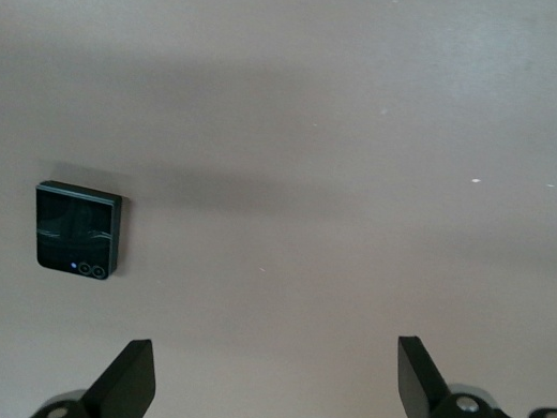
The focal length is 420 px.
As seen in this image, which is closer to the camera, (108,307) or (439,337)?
(439,337)

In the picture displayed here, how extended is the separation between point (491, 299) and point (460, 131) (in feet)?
0.535

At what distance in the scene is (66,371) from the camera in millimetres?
466

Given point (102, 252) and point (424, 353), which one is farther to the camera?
point (102, 252)

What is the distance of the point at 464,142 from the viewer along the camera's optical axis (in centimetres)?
33.1

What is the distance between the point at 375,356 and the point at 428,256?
119 millimetres

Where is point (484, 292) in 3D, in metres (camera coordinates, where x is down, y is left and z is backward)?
(0.077, -0.191, -0.374)

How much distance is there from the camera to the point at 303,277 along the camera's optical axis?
39.2 centimetres

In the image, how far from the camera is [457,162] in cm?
33.8

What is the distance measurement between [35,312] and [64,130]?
20.0 centimetres

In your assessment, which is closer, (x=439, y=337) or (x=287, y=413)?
(x=439, y=337)

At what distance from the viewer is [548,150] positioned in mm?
325

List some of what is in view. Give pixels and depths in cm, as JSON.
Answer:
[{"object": "phone", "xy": [79, 228], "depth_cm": 38.6}]

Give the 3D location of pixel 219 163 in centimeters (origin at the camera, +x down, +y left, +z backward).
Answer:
(-4.0, 5.1, -36.4)

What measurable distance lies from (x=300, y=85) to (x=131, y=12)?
0.481ft

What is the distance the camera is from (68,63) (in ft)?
1.151

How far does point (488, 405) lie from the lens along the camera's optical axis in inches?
4.06

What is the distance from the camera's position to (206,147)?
36.1 cm
